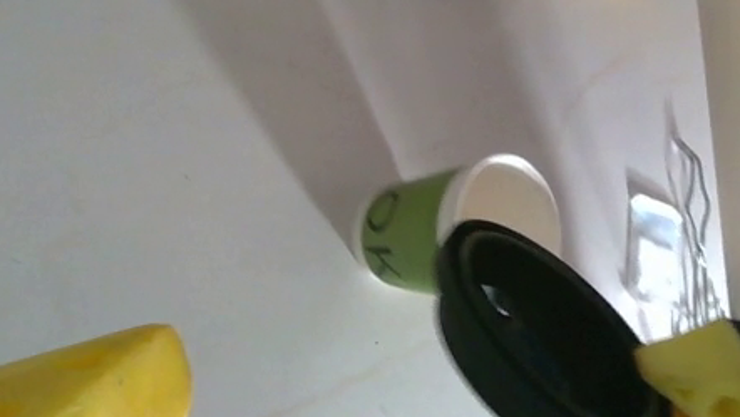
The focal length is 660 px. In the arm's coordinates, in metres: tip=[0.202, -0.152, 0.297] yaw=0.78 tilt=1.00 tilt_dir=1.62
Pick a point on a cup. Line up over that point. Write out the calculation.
Cup: at (432, 223)
Where the gripper would land: (16, 301)
Offset right in the picture ~ 0.167 m
Offset up in the picture ~ 0.036 m
Picture right, in the arm's axes = (cos(yaw), sin(yaw)) = (cos(0.78), sin(0.78)) = (0.711, 0.703)
Picture up, in the arm's axes = (-sin(yaw), cos(yaw)) = (-0.703, 0.711)
Move = offset right * picture right + offset up * picture up = 0.167 * (0.711, 0.703) + 0.036 * (-0.703, 0.711) = (0.093, 0.143) m
New position = tip + move = (0.202, -0.152) + (0.093, 0.143) = (0.295, -0.009) m
Distance to move = sqrt(0.093**2 + 0.143**2) = 0.171 m
Lined up before the move (within 0.02 m)? 0.171 >= 0.02, so no
